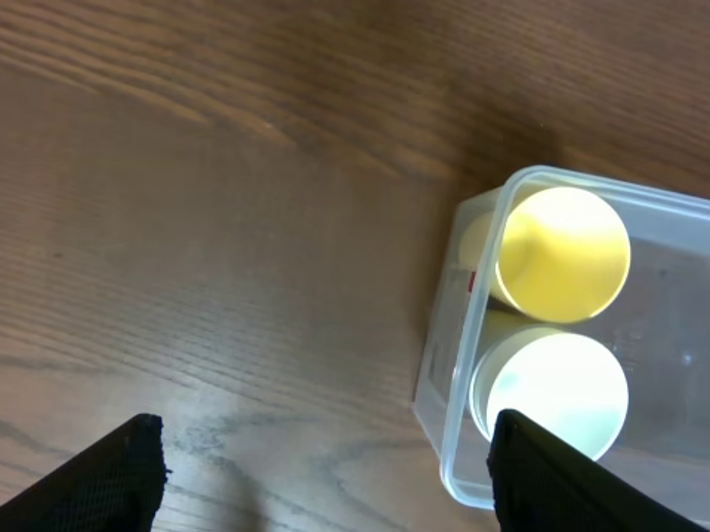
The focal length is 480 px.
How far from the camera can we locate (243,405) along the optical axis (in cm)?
33.5

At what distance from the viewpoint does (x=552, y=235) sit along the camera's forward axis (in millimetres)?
333

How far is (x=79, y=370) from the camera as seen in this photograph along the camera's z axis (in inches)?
12.39

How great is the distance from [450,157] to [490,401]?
0.579 feet

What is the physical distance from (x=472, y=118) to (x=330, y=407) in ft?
0.755

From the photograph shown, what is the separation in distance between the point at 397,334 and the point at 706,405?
255mm

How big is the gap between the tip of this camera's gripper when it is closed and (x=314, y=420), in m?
0.262

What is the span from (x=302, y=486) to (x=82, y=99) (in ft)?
1.016

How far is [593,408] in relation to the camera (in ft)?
0.859

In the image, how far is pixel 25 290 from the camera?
1.003 feet

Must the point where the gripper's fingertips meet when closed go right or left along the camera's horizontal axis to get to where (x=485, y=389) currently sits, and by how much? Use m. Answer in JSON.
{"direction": "right", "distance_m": 0.076}

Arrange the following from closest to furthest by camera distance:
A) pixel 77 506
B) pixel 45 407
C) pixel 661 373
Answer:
pixel 77 506 < pixel 45 407 < pixel 661 373

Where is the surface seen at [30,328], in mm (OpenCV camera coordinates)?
(-221, 43, 308)

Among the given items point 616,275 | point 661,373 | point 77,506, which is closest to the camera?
point 77,506

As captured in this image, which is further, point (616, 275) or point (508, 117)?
point (508, 117)

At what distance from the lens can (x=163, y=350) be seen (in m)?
0.324

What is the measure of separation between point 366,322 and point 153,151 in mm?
189

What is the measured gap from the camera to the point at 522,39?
35.2 centimetres

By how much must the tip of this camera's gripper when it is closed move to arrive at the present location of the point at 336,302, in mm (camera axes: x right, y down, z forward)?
(-5, -8, 247)

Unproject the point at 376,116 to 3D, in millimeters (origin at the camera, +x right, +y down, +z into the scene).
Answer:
(14, -105, 338)

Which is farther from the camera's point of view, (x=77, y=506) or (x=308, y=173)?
(x=308, y=173)

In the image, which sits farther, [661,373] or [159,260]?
[661,373]

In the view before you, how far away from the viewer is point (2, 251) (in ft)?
0.990

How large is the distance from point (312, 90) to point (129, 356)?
0.732 feet

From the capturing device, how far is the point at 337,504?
0.351 m

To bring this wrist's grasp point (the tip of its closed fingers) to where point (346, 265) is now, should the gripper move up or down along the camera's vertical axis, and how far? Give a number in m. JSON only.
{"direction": "up", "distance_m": 0.034}

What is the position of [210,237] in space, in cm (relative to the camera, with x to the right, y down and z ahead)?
(-10.0, -2.0, 32.4)
